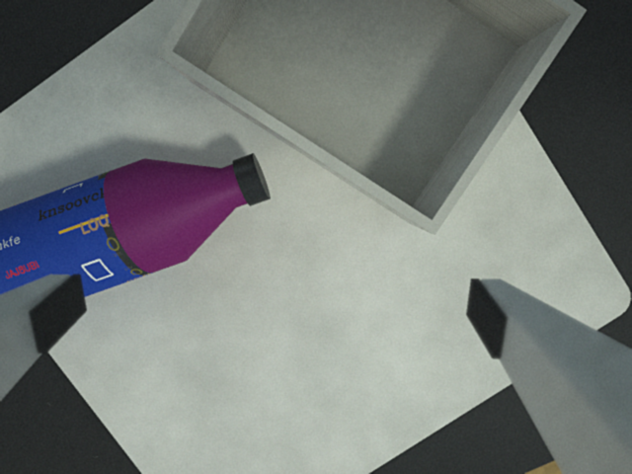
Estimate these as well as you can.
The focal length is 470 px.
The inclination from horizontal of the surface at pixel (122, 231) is 8°.
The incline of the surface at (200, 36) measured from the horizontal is 90°.
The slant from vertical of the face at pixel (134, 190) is 63°.
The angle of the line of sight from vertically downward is 7°.
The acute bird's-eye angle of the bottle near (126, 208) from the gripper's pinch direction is 20°.
